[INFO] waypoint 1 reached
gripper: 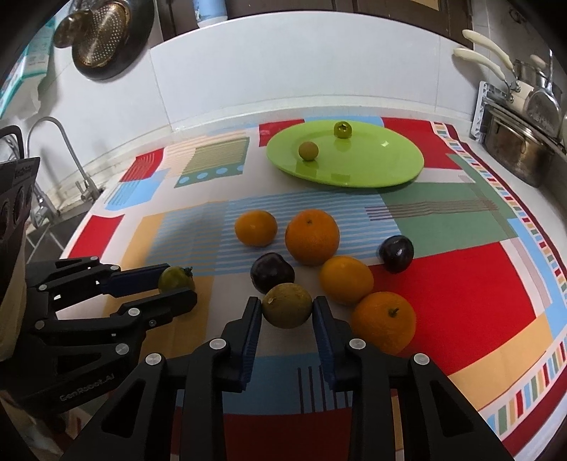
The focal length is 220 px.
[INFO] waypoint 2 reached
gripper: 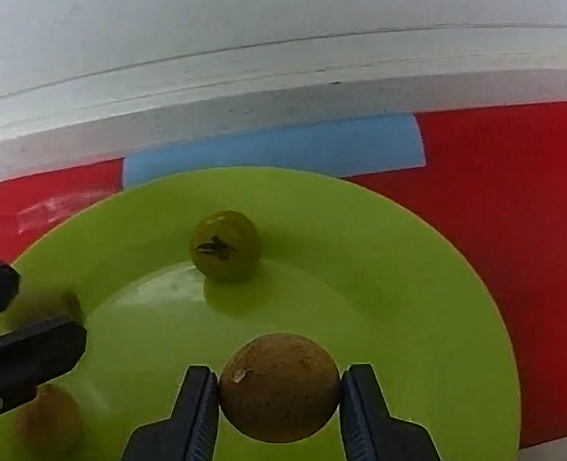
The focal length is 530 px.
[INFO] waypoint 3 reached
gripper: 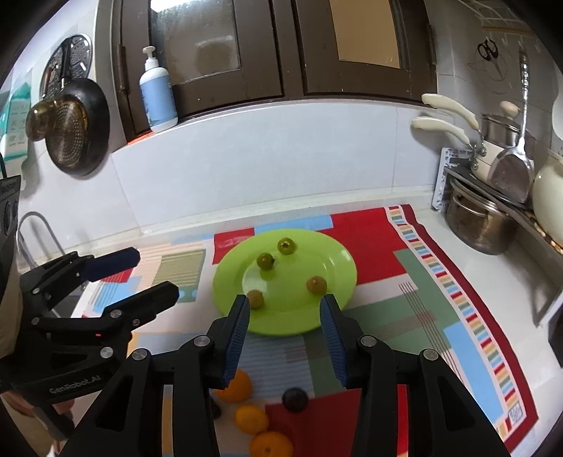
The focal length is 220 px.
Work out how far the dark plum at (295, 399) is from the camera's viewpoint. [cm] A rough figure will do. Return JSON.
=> {"estimate_cm": 17}
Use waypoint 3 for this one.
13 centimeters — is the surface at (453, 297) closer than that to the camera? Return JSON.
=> {"estimate": false}
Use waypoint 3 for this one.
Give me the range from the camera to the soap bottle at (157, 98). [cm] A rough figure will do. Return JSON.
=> {"estimate_cm": 28}
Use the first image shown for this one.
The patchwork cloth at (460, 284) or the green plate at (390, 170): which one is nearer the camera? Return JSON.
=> {"estimate": "patchwork cloth"}
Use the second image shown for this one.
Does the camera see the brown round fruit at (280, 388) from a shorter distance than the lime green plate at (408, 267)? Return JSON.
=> {"estimate": true}
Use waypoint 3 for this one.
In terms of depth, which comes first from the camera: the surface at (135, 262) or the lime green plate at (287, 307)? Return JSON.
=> {"estimate": "surface at (135, 262)"}
